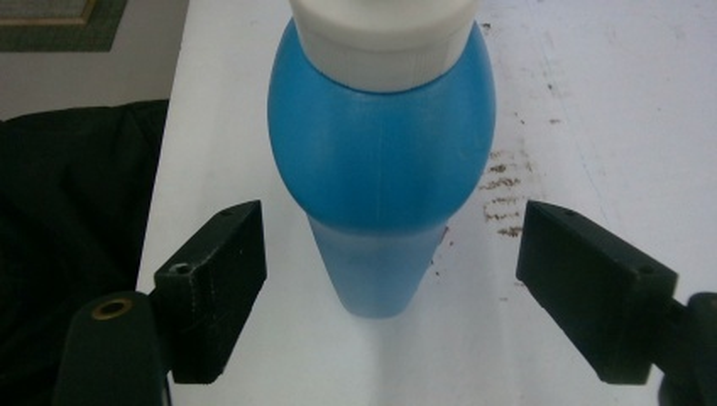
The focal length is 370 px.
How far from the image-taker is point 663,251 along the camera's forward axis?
0.743 ft

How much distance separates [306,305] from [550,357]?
14.2 centimetres

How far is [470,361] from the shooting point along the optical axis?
20.6cm

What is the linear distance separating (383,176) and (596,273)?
0.05 m

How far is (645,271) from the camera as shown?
66mm

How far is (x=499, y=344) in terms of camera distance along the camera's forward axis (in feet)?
0.68

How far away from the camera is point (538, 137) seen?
261 millimetres

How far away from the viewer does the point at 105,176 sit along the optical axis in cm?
37.1

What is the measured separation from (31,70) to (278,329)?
4.917ft

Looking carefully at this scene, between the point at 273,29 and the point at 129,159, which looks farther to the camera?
the point at 129,159

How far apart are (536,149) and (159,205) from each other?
0.26 metres

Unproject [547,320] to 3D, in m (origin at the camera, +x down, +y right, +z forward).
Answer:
(0.069, 0.110, 0.213)

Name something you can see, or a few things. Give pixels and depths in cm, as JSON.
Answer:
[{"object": "bottle", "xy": [381, 170], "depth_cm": 6.9}]

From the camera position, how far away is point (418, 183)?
7.1 cm

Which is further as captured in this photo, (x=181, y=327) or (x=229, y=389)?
(x=229, y=389)

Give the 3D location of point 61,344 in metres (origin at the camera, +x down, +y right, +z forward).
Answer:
(0.129, -0.269, 0.332)

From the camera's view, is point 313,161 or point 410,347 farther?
point 410,347

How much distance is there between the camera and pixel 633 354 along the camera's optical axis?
0.07 metres
